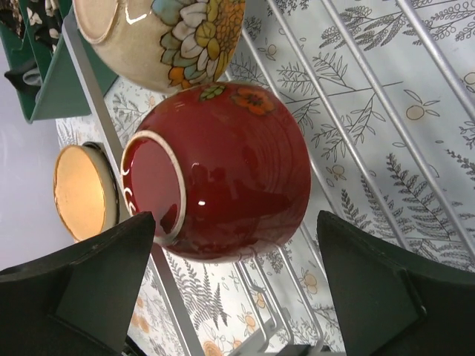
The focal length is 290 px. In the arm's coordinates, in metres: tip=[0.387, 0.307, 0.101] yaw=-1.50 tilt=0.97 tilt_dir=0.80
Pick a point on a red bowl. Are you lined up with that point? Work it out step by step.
Red bowl: at (215, 161)
Where the gripper would land if lowered vertically: (235, 218)
Error right in the image ≈ 0.001 m
Error up in the image ≈ 0.031 m
Image right, in the arm's axes = (cos(yaw), sin(yaw)) = (cos(-1.50), sin(-1.50)) = (0.071, -0.997)
Image up, in the arm's axes = (-sin(yaw), cos(yaw)) = (0.997, 0.071)
Move = error right × image right + error up × image up = 0.001 × (0.071, -0.997) + 0.031 × (0.997, 0.071) = (0.031, 0.001) m
New position = tip + move = (0.387, 0.307) + (0.031, 0.001) = (0.418, 0.308) m
Distance to move = √(0.031² + 0.001²) = 0.031 m
Lined up (within 0.02 m)? 0.031 ≥ 0.02, so no
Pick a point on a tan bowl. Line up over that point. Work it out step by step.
Tan bowl: at (84, 188)
Where the gripper would land if lowered vertically: (235, 218)
Error right in the image ≈ -0.230 m
Error up in the image ≈ -0.024 m, after correcting for the viewing angle (in raw pixels, the point is above the landing spot)
Image right, in the arm's axes = (cos(yaw), sin(yaw)) = (cos(-1.50), sin(-1.50)) = (0.071, -0.997)
Image up, in the arm's axes = (-sin(yaw), cos(yaw)) = (0.997, 0.071)
Move = error right × image right + error up × image up = -0.230 × (0.071, -0.997) + (-0.024) × (0.997, 0.071) = (-0.040, 0.228) m
New position = tip + move = (0.387, 0.307) + (-0.040, 0.228) = (0.347, 0.535) m
Distance to move = √((-0.040)² + 0.228²) = 0.231 m
Already lined up (within 0.02 m)? 0.231 ≥ 0.02, so no
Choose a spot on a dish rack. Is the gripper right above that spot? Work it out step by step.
Dish rack: at (279, 319)
Where the gripper would land if lowered vertically: (235, 218)
Error right in the image ≈ -0.031 m, after correcting for the viewing angle (in raw pixels, the point is right of the landing spot)
Error up in the image ≈ -0.122 m
Image right, in the arm's axes = (cos(yaw), sin(yaw)) = (cos(-1.50), sin(-1.50)) = (0.071, -0.997)
Image up, in the arm's axes = (-sin(yaw), cos(yaw)) = (0.997, 0.071)
Move = error right × image right + error up × image up = -0.031 × (0.071, -0.997) + (-0.122) × (0.997, 0.071) = (-0.124, 0.022) m
New position = tip + move = (0.387, 0.307) + (-0.124, 0.022) = (0.263, 0.329) m
Distance to move = √((-0.124)² + 0.022²) = 0.126 m
Lined up (within 0.02 m)? 0.126 ≥ 0.02, so no
